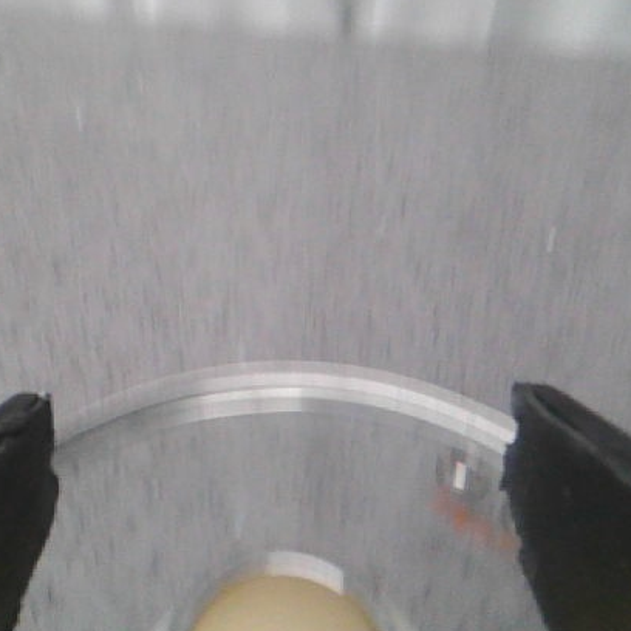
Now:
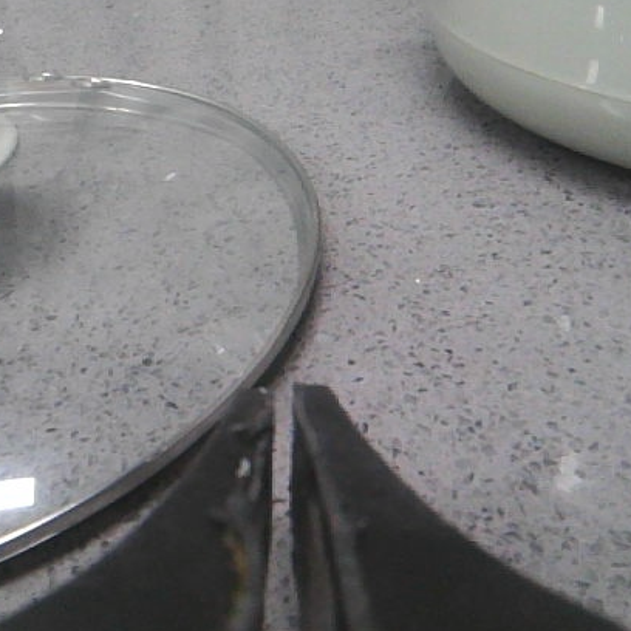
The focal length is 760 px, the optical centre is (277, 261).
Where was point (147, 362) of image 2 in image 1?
out of view
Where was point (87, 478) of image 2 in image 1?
out of view
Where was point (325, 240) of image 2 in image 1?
out of view
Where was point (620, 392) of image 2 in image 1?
out of view
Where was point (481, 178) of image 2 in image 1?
out of view
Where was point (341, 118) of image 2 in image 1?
out of view
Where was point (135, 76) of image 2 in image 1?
hidden
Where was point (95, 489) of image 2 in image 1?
out of view
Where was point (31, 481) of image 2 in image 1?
out of view
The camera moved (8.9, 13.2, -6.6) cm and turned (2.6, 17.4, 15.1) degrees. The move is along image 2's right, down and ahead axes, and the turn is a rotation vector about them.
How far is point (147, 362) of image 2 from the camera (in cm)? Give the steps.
In image 1: out of view, so can't triangulate
Depth ≈ 19.6 cm
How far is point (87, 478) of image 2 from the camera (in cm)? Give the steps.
In image 1: out of view, so can't triangulate
Depth ≈ 16.7 cm
